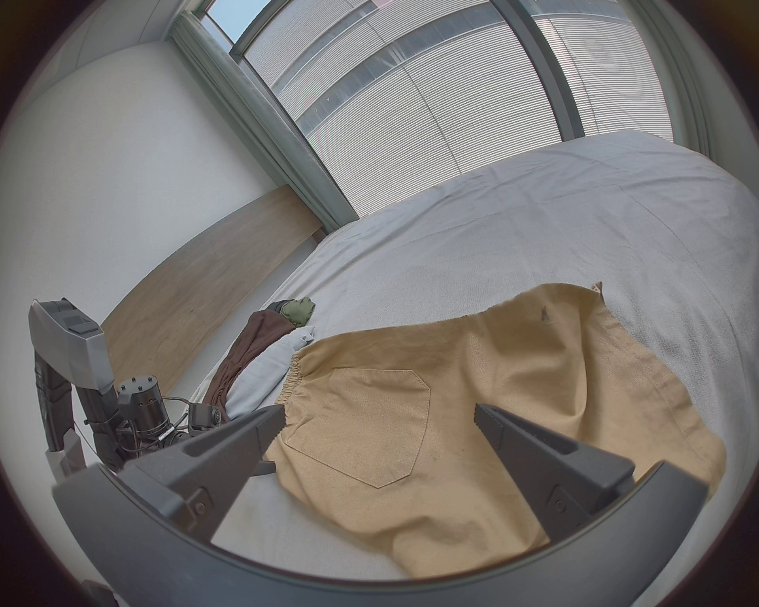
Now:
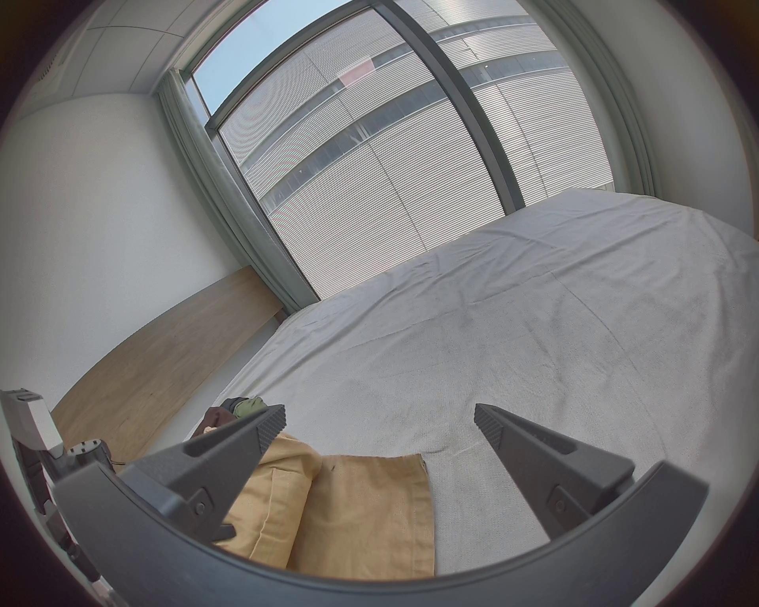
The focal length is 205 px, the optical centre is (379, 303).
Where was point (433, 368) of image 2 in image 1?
[508, 249]
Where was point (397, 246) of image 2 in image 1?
[446, 162]
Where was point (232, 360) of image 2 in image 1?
[273, 276]
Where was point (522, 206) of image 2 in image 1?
[581, 135]
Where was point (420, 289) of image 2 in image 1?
[478, 194]
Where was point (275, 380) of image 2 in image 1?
[323, 282]
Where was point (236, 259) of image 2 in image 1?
[273, 180]
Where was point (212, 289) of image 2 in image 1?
[250, 207]
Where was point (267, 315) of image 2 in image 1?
[306, 232]
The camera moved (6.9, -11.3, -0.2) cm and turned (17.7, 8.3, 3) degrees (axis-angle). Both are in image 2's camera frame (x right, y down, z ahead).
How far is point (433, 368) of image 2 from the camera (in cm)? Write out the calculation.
Same point in image 1: (508, 249)
Lens distortion: too large to triangulate
Estimated depth ≈ 34.2 cm
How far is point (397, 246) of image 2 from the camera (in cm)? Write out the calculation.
Same point in image 1: (446, 162)
Lens distortion: too large to triangulate
Estimated depth ≈ 118.8 cm
